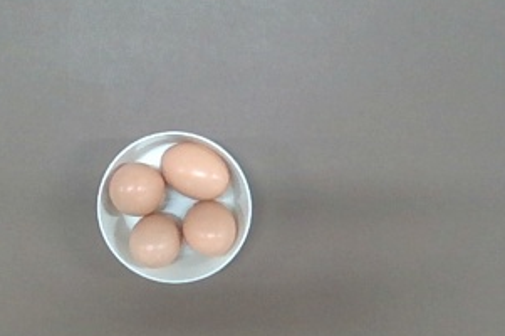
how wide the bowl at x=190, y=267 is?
12.0cm
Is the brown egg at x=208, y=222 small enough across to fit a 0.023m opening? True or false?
False
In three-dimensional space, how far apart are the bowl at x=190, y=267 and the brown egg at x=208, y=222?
4.1cm
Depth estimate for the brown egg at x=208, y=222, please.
50.4cm
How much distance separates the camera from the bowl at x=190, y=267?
51.6cm
